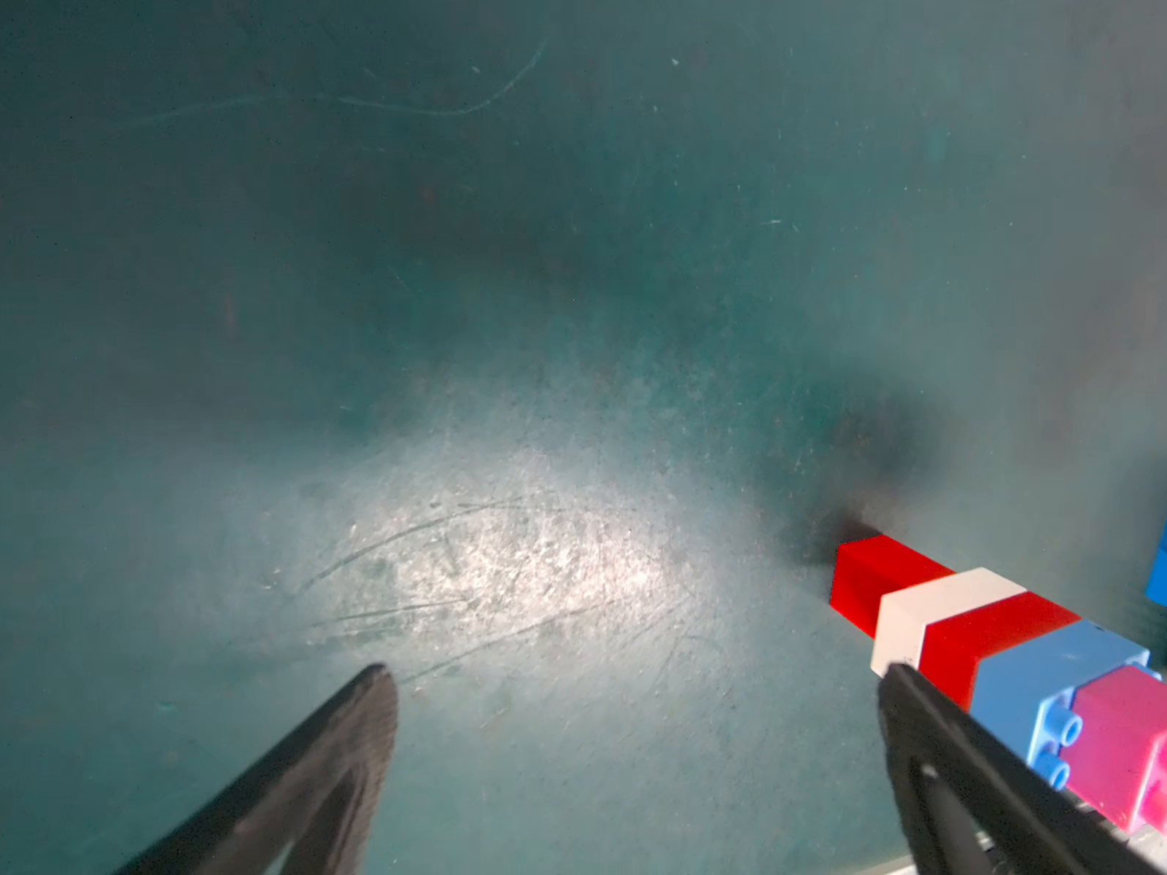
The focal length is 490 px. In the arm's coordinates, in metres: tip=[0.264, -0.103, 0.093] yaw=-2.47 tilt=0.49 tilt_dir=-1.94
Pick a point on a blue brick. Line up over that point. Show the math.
Blue brick: at (1030, 679)
Where the gripper would land: (538, 532)
Gap right in the picture ~ 0.136 m
Gap up in the picture ~ -0.038 m
Picture right, in the arm's axes = (cos(yaw), sin(yaw)) = (cos(-2.47), sin(-2.47)) = (-0.783, -0.622)
Picture up, in the arm's axes = (-sin(yaw), cos(yaw)) = (0.622, -0.783)
Move = gap right * picture right + gap up * picture up = 0.136 * (-0.783, -0.622) + (-0.038) * (0.622, -0.783) = (-0.130, -0.055) m
New position = tip + move = (0.264, -0.103) + (-0.130, -0.055) = (0.134, -0.158) m
Distance to move = sqrt((-0.130)**2 + (-0.055)**2) = 0.141 m
Already lined up (within 0.02 m)? 0.141 >= 0.02, so no
